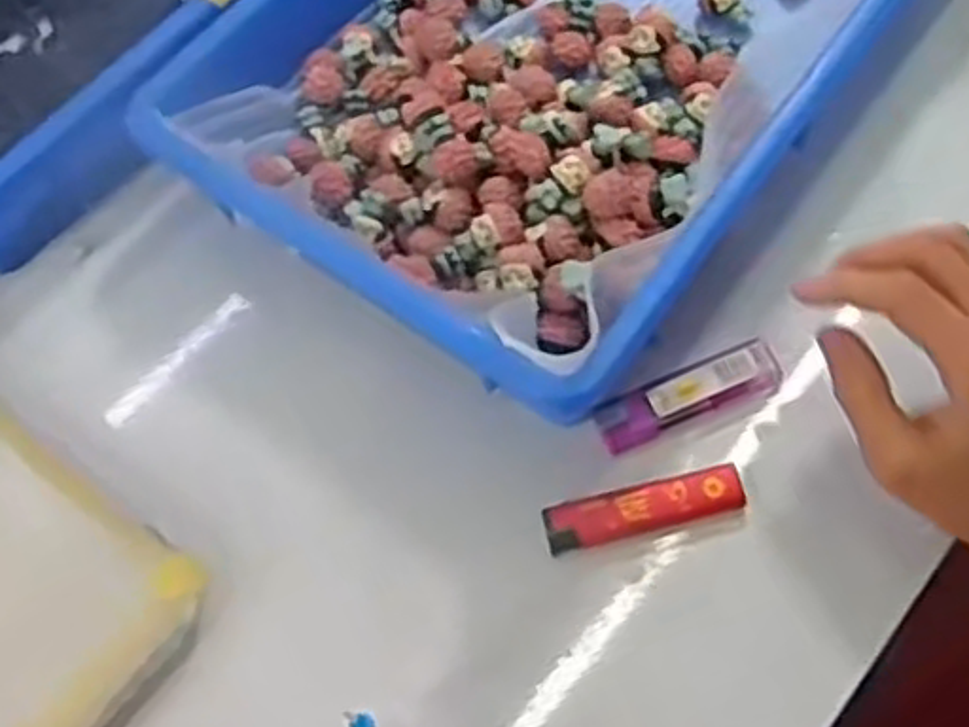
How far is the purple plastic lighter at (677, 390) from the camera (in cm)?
47.0
